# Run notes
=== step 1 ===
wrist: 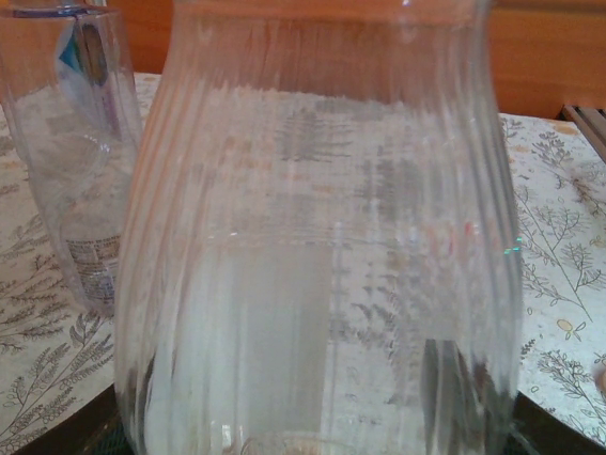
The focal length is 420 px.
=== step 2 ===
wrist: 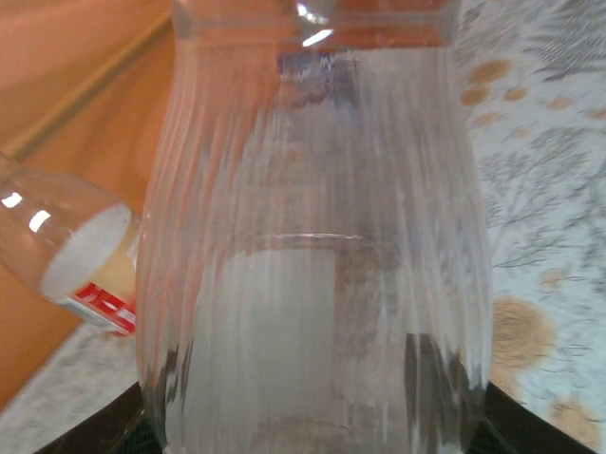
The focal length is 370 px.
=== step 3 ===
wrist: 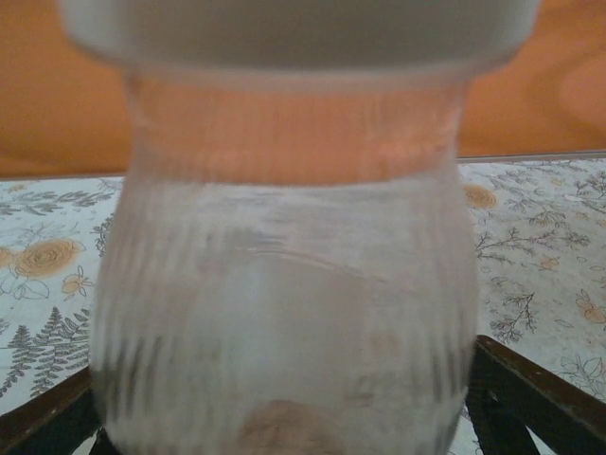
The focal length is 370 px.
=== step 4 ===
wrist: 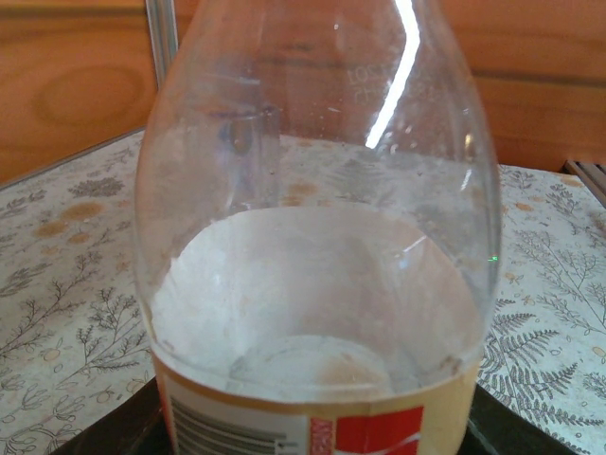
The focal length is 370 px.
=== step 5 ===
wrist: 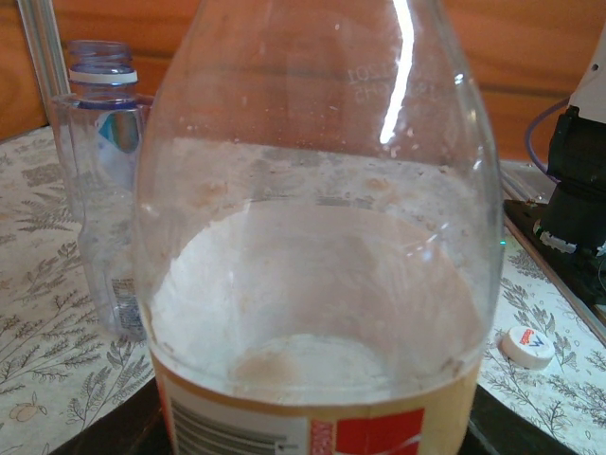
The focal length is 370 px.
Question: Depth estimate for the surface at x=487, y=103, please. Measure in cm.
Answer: 64.2 cm

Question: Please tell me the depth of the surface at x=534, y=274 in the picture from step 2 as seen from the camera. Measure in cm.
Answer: 23.4 cm

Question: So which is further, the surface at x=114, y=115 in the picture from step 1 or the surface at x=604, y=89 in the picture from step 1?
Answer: The surface at x=604, y=89 in the picture from step 1

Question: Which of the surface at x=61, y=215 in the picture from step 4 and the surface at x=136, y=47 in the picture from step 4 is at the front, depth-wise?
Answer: The surface at x=61, y=215 in the picture from step 4

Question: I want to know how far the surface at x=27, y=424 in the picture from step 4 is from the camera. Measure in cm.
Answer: 20.1 cm

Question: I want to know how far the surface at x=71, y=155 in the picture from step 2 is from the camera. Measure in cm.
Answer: 47.6 cm

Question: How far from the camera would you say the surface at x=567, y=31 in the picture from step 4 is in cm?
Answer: 52.2 cm

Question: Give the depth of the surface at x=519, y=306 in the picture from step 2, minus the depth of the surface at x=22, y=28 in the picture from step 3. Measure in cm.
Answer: -9.0 cm

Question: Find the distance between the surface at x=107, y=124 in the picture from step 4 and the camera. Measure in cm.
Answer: 63.2 cm

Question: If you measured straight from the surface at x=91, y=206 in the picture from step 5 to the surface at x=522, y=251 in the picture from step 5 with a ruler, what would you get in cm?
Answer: 41.3 cm

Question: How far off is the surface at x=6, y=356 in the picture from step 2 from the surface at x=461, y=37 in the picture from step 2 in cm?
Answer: 70.1 cm

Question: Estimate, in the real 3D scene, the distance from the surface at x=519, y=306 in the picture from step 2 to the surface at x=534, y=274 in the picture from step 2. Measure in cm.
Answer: 2.6 cm

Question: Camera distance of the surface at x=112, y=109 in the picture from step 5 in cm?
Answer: 18.2 cm

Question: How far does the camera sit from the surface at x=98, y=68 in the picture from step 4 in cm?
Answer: 59.4 cm

